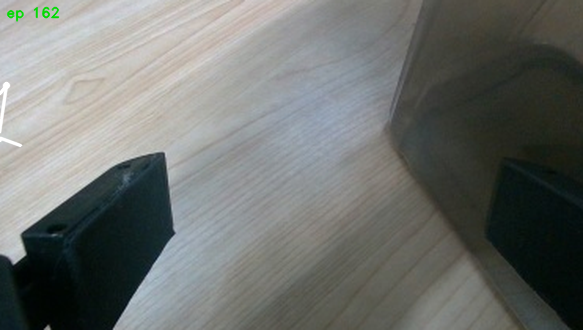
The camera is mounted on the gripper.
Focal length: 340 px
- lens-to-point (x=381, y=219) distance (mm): 145
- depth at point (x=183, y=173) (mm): 152
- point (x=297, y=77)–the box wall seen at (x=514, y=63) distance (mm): 109
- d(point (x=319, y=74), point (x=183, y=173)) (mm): 84
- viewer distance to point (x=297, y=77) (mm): 174
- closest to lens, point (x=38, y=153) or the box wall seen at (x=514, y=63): box wall seen at (x=514, y=63)
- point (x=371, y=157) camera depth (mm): 157
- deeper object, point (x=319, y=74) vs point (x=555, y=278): point (x=319, y=74)
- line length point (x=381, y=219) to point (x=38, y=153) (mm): 156
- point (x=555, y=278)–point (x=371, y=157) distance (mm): 93
